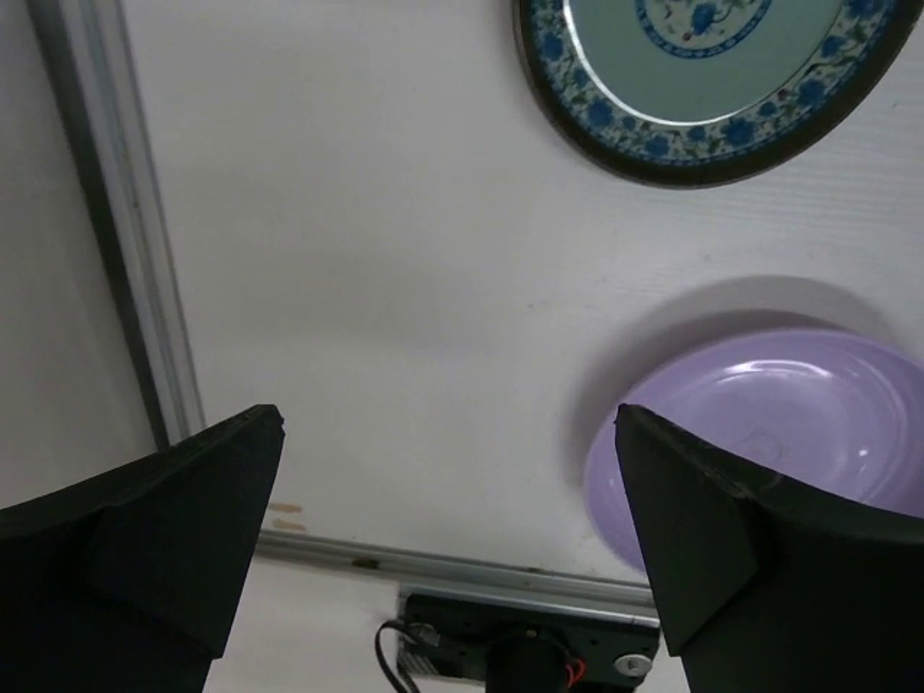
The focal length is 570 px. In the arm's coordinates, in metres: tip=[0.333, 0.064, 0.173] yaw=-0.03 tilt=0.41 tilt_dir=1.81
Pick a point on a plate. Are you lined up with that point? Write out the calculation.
Plate: pixel (679, 93)
Going straight down, the gripper lands at: (490, 241)
Error right in the image ≈ 0.081 m
Error up in the image ≈ 0.069 m
Image right, in the arm's axes = (cos(yaw), sin(yaw)) = (cos(-0.03), sin(-0.03)) = (1.000, -0.030)
Image up, in the arm's axes = (-sin(yaw), cos(yaw)) = (0.030, 1.000)
Move = error right · image right + error up · image up = 0.081 · (1.000, -0.030) + 0.069 · (0.030, 1.000) = (0.083, 0.067) m
Goal = tip + move = (0.333, 0.064) + (0.083, 0.067) = (0.416, 0.131) m
Distance to move = √(0.083² + 0.067²) = 0.107 m
Lined up (within 0.02 m)? 0.107 ≥ 0.02, so no
